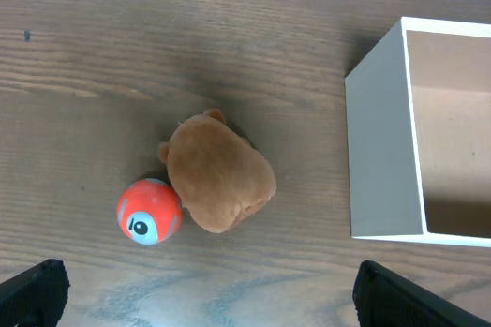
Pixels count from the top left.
Does a rightward nudge carry the orange ball away from the centre or toward the centre of the image?
[1] toward the centre [2] away from the centre
Answer: [1]
Would a small pan to the right move the orange ball closer to the edge of the picture?
[1] yes [2] no
Answer: [1]
